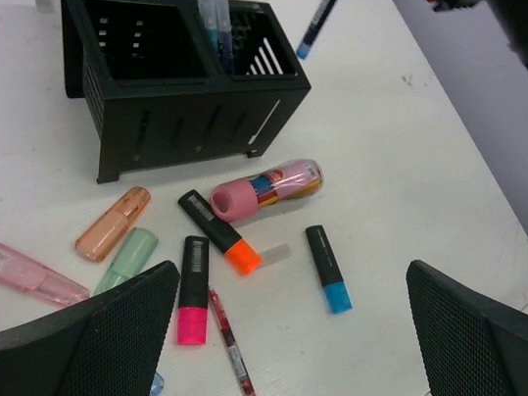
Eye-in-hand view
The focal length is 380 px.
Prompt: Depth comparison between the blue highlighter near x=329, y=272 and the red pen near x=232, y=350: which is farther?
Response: blue highlighter

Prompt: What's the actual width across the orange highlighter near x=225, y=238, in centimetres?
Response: 2.5

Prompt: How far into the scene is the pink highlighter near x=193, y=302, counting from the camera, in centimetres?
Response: 35.2

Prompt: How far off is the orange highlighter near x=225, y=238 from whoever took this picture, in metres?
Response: 0.392

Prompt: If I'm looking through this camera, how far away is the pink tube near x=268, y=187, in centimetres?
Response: 41.1

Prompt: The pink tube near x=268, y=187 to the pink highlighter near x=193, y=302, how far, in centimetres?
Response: 14.2

